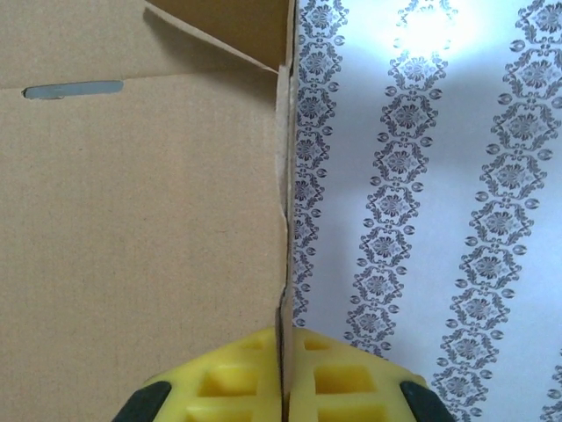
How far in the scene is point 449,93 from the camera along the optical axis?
0.433 metres

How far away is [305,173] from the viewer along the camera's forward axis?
50.8cm

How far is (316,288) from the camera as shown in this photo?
53.2cm

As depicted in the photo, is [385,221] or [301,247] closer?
[385,221]

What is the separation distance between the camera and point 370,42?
17.81 inches

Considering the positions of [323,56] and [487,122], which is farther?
[323,56]

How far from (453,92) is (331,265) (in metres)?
0.284

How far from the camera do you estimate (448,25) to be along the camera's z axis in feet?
1.383

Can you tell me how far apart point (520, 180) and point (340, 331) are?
1.052ft

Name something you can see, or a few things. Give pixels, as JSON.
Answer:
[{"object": "cardboard box", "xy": [133, 229]}]

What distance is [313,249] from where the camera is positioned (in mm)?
524

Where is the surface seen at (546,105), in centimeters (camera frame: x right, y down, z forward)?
(31.2, -12.9, 40.2)

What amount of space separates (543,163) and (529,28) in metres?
0.157

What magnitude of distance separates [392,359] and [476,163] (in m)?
0.301

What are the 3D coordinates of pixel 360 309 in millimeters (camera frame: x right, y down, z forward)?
(118, 141, 515)

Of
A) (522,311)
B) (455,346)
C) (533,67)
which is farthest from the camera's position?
(455,346)

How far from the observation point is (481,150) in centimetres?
43.1

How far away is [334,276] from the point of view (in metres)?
0.520
